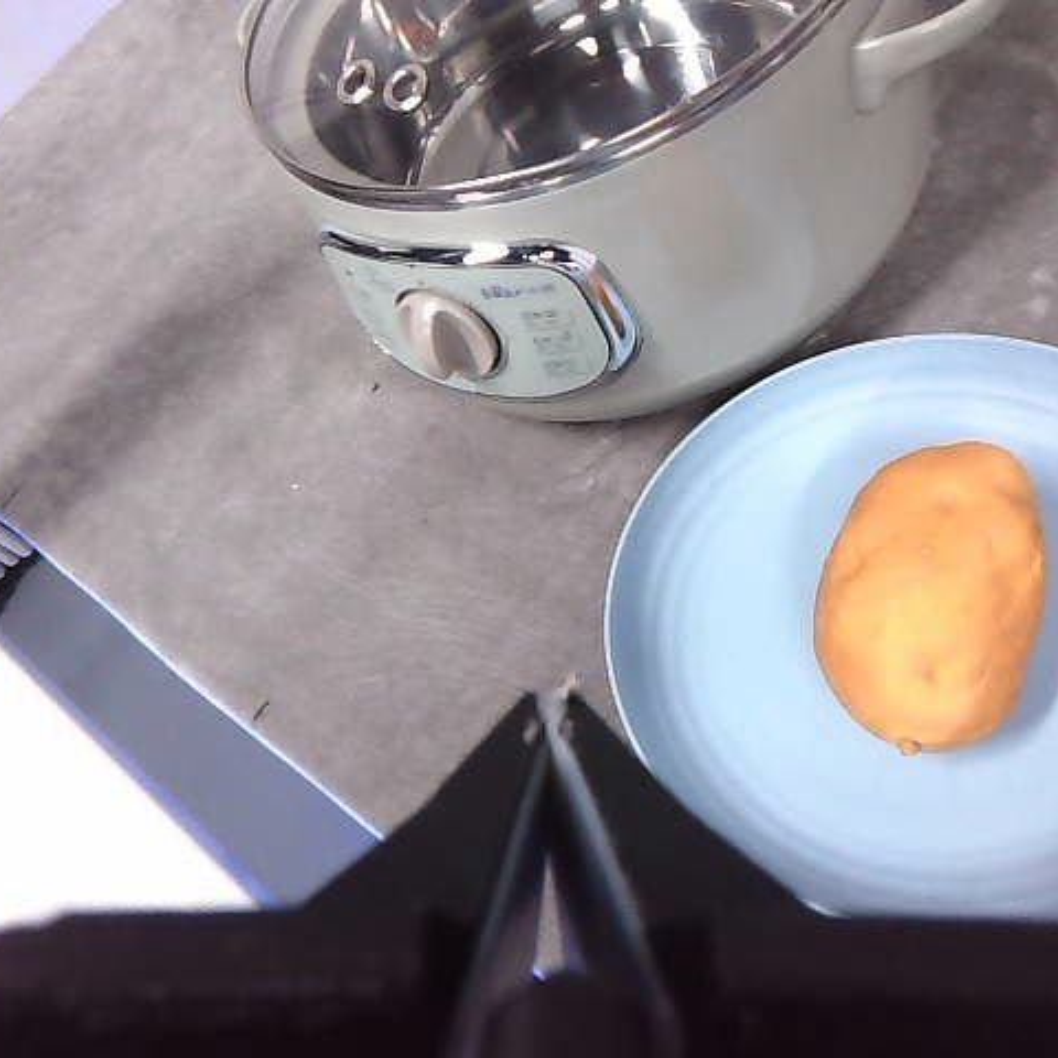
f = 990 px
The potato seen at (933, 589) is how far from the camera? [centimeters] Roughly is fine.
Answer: Around 27 centimeters.
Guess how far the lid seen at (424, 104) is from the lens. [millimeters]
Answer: Around 438 millimeters.
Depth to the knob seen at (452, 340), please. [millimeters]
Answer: Around 339 millimeters.
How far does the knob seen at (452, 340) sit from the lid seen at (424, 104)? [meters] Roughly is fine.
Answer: Around 0.16 meters.
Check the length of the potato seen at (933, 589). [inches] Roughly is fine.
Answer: Around 4 inches.
